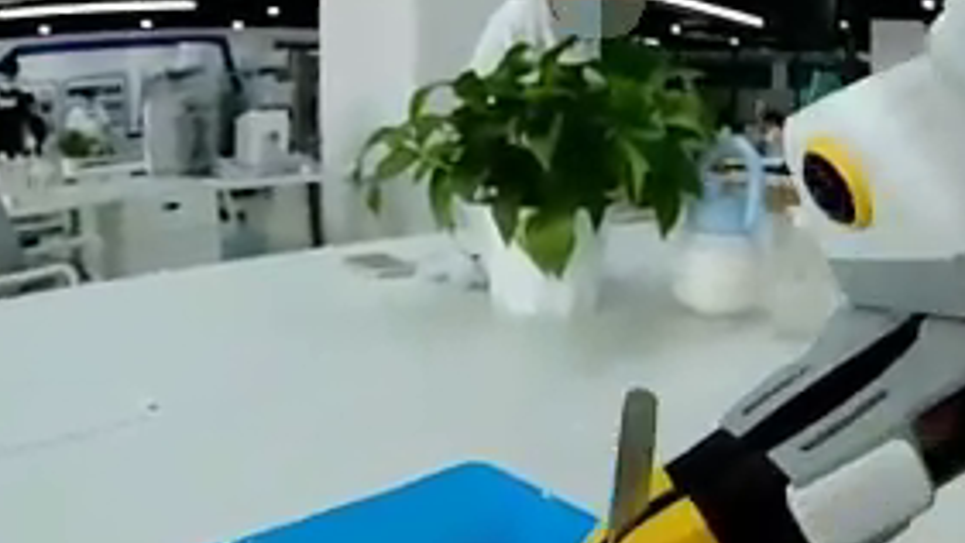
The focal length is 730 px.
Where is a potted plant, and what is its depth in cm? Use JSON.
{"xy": [523, 149], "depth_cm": 73.8}
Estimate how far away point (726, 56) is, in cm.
457.9
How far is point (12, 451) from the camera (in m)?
0.468
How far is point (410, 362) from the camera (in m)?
0.689
